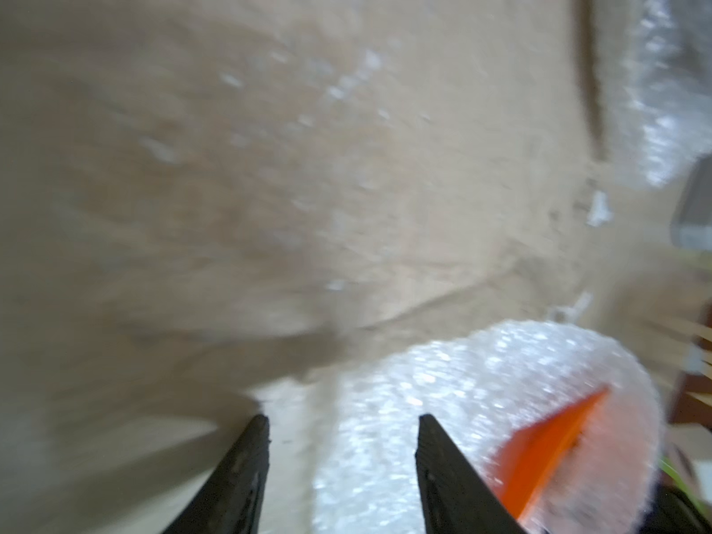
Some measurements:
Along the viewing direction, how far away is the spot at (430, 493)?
About 8.5 cm
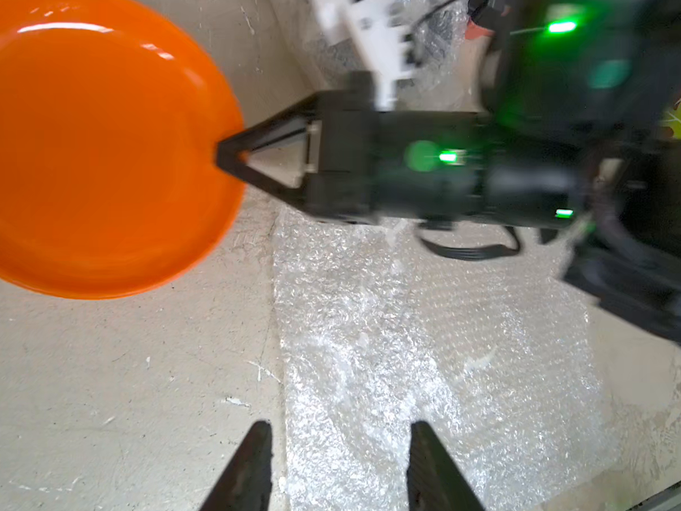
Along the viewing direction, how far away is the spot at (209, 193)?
About 26.8 cm
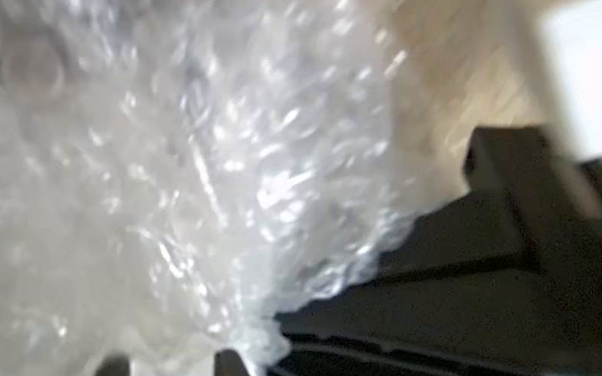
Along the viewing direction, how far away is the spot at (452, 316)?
About 13.8 cm
